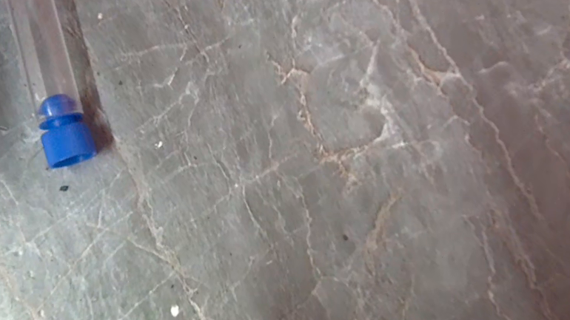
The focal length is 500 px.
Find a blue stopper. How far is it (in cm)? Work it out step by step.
Pixel: (69, 144)
Opposite edges: (53, 95), (74, 164)
Size in pixels = √((74 - 53)² + (164 - 95)²) = 72 px
Actual size ≈ 2.3 cm
Depth = focal length × actual size / size in pixels = 500 × 2.3 / 72 = 16.0 cm
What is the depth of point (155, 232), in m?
0.172
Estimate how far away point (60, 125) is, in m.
0.159
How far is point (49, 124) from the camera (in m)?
0.159
